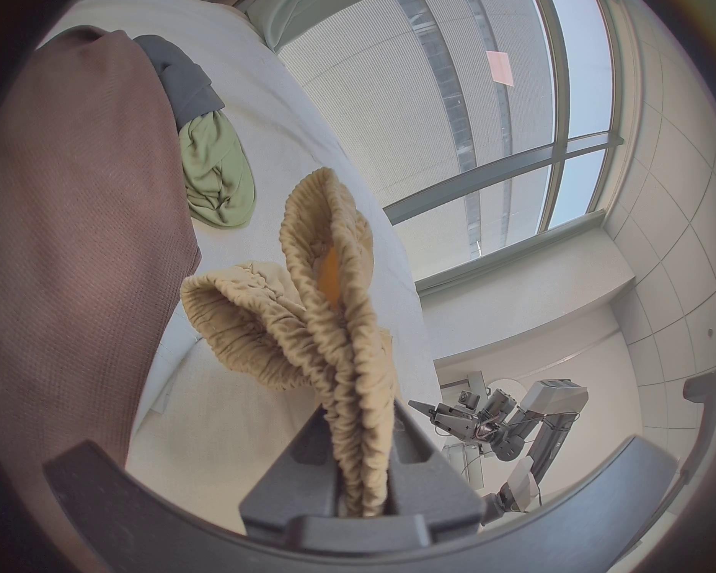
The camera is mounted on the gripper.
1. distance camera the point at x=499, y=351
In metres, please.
2.031 metres
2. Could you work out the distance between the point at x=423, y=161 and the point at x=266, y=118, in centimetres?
121.8 centimetres
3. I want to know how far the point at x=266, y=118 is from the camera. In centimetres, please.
29.4 centimetres
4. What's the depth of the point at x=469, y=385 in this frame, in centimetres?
201.0 centimetres
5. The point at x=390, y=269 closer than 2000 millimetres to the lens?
Yes
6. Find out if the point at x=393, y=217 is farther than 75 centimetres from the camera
Yes
